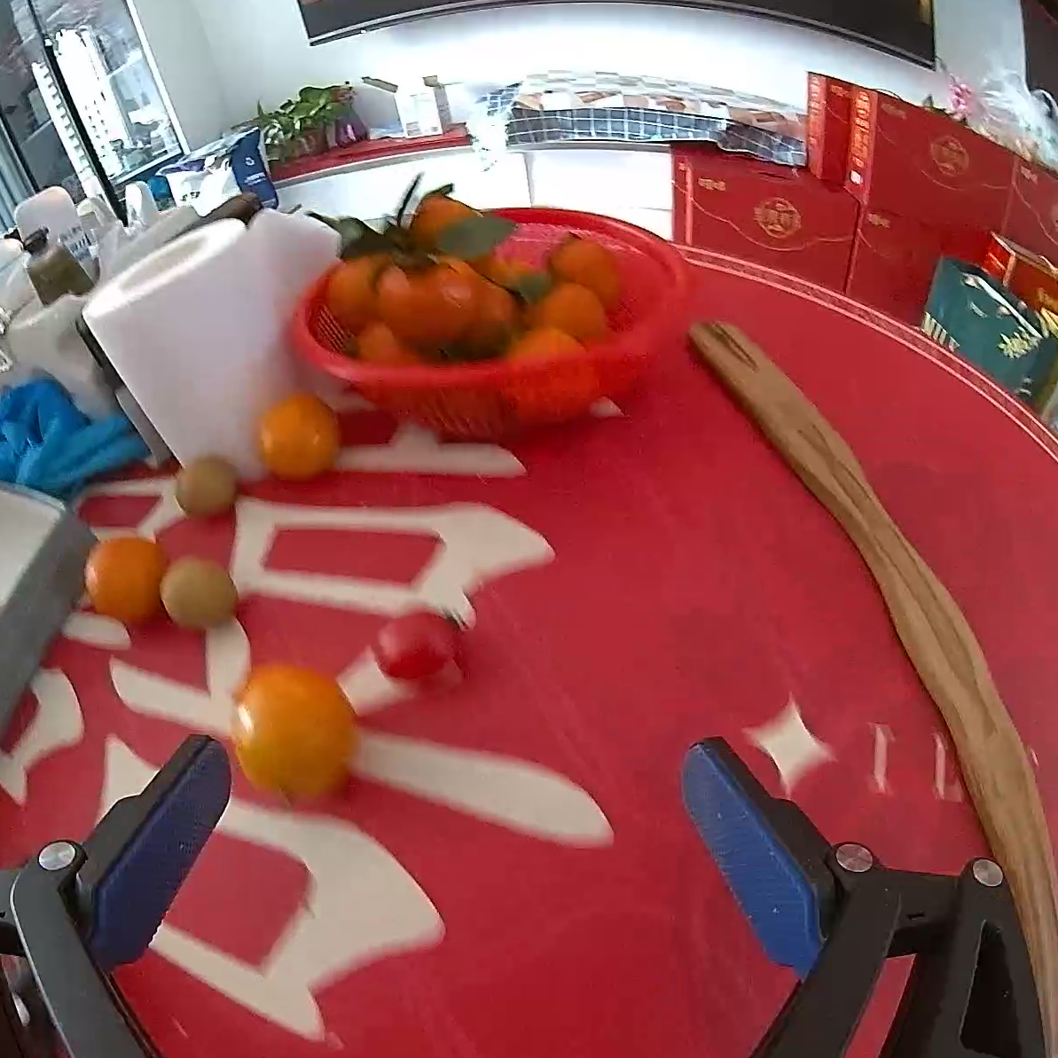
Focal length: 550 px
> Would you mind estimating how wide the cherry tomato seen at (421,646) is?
1.0 inches.
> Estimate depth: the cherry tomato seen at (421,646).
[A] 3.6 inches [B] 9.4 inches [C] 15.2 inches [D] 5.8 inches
[D] 5.8 inches
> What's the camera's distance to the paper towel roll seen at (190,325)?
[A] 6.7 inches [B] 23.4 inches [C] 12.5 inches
[A] 6.7 inches
